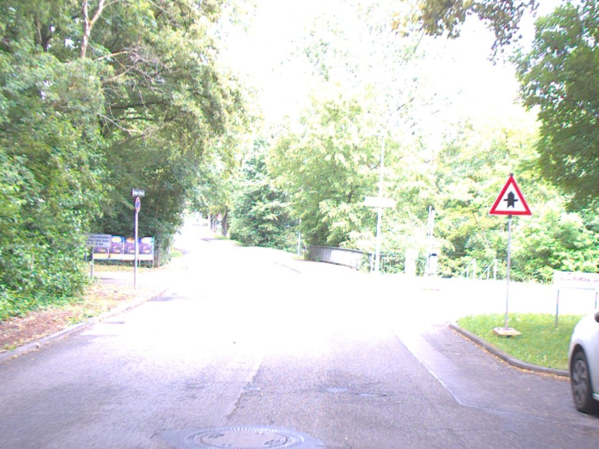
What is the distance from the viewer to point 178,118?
30.5 meters

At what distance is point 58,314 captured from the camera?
1880 cm

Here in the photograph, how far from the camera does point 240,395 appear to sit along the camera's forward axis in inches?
381

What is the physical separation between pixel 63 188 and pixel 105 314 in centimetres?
274

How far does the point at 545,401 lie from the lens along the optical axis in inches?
377

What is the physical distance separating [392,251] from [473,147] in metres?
23.5

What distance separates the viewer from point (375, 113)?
6150cm

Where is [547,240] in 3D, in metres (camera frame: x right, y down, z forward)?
(11.73, 0.73, 43.33)

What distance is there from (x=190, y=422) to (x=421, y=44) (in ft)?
25.2

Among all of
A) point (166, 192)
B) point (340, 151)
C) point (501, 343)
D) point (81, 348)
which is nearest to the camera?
point (81, 348)

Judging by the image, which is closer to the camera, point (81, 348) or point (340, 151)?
point (81, 348)

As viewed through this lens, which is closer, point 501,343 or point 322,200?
point 501,343

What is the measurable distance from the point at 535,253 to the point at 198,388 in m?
38.1

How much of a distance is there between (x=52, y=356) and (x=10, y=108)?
19.8ft

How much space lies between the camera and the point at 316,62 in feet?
218

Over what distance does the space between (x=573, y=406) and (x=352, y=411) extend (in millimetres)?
2361

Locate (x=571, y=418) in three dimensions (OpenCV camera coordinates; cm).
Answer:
(257, 174, 859)

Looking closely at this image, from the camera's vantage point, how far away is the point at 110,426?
7.95m

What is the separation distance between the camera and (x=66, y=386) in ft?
33.6

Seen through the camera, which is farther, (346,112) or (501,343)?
(346,112)

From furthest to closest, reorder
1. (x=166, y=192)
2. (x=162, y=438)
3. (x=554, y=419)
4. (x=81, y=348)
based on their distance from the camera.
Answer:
1. (x=166, y=192)
2. (x=81, y=348)
3. (x=554, y=419)
4. (x=162, y=438)

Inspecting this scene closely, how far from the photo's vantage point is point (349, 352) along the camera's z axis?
14.2 meters

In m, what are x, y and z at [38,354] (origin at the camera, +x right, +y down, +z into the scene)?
(-3.65, 1.74, 13.34)
